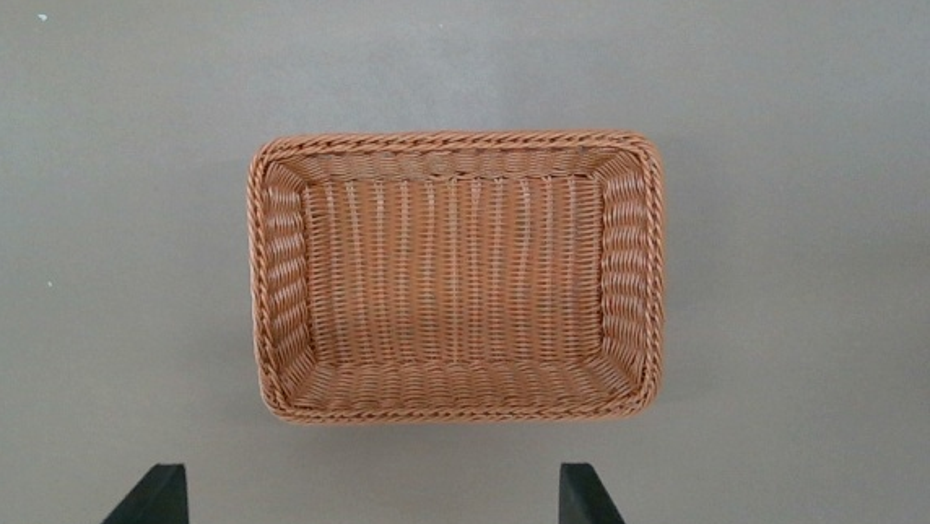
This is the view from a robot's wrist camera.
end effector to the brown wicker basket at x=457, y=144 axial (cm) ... 36.0
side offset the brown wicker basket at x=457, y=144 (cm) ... 4.4 to the right
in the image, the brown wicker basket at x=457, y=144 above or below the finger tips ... above
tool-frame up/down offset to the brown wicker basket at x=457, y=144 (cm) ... 10.9 up
